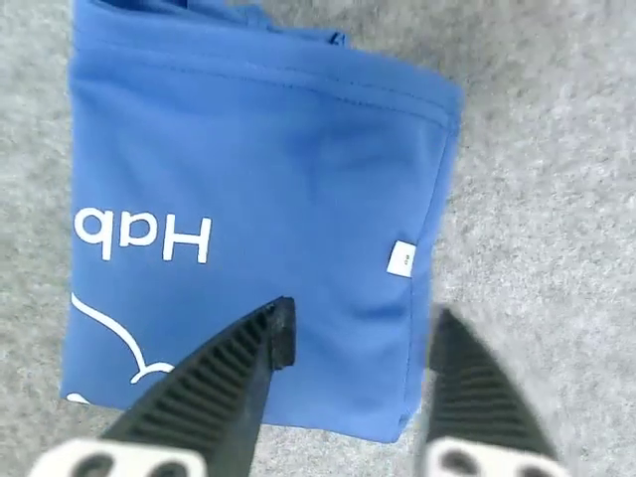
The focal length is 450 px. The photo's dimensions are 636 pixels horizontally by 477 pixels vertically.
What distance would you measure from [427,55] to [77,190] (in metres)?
0.145

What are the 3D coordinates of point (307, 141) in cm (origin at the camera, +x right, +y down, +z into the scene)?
(-0.2, -3.4, 16.5)

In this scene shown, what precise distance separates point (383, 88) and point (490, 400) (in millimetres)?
112

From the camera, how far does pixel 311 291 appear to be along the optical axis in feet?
0.591

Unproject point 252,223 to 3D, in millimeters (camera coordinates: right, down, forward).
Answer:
(-23, -5, 172)

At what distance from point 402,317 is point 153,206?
0.108m

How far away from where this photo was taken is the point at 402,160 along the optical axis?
0.168m

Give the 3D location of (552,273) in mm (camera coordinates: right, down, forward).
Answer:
(112, 18, 215)

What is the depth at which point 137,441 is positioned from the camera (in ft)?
0.257

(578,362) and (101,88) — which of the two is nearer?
(101,88)

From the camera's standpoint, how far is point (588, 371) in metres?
0.232

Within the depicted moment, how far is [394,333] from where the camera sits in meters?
0.188

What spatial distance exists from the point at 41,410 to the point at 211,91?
0.546 feet

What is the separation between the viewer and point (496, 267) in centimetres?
21.1

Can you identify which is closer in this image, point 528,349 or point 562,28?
point 562,28

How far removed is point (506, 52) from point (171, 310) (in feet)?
0.556

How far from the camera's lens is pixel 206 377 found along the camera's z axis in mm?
98

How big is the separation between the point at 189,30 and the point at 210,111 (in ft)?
0.089

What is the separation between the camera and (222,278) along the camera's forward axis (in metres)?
0.176

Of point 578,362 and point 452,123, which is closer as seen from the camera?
point 452,123

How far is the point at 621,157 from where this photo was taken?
20.2 cm
